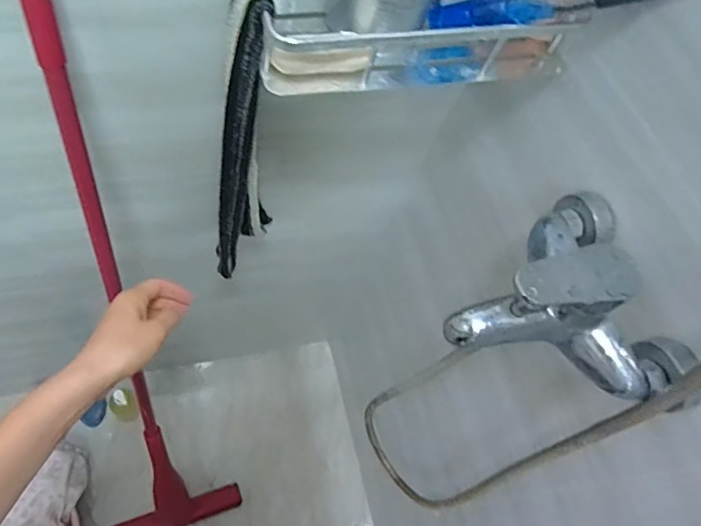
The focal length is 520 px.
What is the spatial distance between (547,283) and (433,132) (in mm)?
416

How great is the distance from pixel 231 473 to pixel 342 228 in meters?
0.779

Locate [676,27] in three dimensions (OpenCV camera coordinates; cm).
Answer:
(25.4, -18.8, 44.0)

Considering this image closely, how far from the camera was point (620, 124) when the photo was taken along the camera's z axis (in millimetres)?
503

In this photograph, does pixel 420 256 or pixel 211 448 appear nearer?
pixel 420 256

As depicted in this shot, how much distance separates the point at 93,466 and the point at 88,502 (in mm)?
87

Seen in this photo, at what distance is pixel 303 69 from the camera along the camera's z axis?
0.442 m

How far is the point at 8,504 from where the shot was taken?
360 mm

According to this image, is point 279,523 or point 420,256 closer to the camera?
point 420,256

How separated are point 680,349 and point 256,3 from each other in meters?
0.446

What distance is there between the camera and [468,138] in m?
0.718

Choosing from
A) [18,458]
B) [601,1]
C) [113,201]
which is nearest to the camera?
[18,458]

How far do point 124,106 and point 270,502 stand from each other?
114.3 cm

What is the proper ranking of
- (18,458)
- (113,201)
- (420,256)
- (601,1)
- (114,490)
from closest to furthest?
(18,458) < (601,1) < (113,201) < (420,256) < (114,490)

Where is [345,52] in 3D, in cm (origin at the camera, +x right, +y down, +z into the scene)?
(-0.6, -17.7, 43.1)

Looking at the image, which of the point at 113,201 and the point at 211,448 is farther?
the point at 211,448

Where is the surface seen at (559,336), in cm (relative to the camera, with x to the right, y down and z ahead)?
(17.4, 6.0, 48.0)

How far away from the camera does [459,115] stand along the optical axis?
0.723m

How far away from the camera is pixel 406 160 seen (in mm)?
829

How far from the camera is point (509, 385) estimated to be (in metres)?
0.745

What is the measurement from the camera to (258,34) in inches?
17.08

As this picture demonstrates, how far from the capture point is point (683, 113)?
17.75 inches

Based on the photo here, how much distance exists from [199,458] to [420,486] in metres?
0.636
